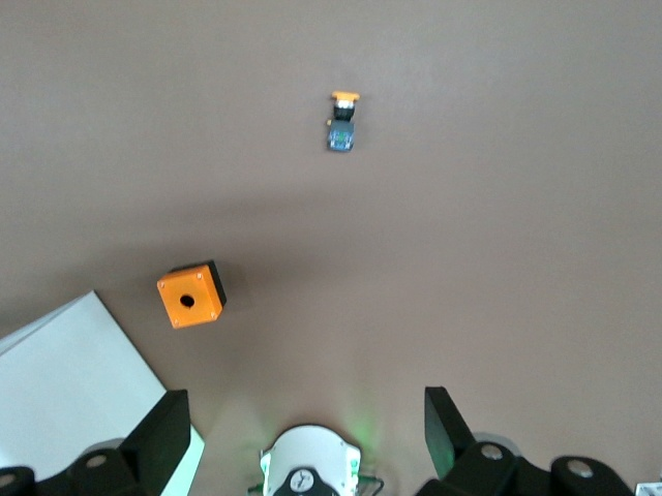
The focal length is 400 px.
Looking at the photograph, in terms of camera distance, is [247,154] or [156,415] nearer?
[156,415]

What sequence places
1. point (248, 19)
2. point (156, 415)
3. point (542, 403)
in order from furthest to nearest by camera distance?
point (542, 403)
point (248, 19)
point (156, 415)

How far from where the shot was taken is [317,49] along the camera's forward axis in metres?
0.55

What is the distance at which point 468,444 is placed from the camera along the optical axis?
114 millimetres

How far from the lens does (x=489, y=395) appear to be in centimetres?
72.3

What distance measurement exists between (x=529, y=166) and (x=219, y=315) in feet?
1.79

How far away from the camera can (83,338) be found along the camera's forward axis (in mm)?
586

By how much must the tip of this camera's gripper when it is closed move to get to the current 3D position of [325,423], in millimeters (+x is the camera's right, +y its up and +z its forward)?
(-4, -264, 579)

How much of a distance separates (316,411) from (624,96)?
0.71 metres

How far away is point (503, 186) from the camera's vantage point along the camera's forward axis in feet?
2.00

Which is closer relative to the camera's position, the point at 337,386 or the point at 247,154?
the point at 247,154

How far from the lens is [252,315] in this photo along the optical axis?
67.5 centimetres

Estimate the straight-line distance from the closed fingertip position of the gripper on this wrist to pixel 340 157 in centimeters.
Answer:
47.6

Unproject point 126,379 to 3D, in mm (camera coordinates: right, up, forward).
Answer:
(-329, -208, 633)

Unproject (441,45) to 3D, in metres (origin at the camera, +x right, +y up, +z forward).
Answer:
(0.149, 0.282, 0.550)

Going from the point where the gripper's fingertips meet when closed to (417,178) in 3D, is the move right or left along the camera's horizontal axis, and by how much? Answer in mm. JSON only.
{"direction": "right", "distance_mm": 138}

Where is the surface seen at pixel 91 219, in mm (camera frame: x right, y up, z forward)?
(-380, 47, 625)

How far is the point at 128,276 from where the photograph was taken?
0.65 metres

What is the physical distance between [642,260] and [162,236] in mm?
773

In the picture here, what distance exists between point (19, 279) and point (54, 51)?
14.38 inches

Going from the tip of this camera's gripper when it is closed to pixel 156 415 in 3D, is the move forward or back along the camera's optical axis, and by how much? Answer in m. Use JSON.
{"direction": "back", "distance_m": 0.033}

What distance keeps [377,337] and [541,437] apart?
0.39 metres

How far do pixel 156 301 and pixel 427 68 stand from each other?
0.56 m

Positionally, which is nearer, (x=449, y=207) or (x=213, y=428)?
(x=449, y=207)

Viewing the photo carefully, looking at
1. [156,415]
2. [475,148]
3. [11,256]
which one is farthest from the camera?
[11,256]

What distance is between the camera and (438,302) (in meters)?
0.67

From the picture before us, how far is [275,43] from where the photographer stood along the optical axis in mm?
550
